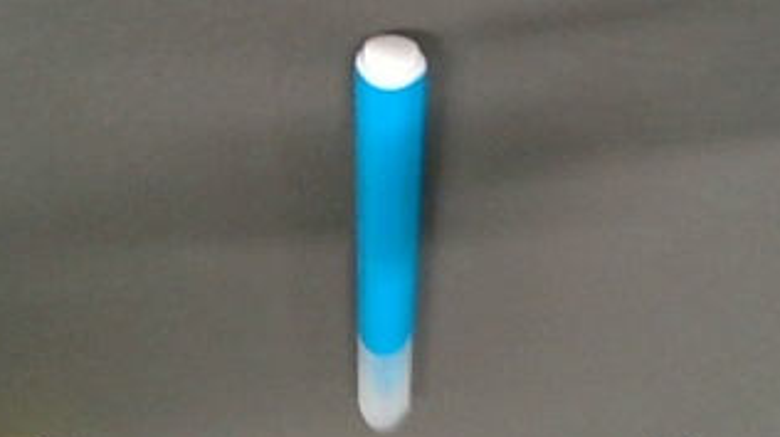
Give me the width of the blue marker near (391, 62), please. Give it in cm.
1.5 cm.
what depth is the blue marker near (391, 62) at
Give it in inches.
8.0 in.
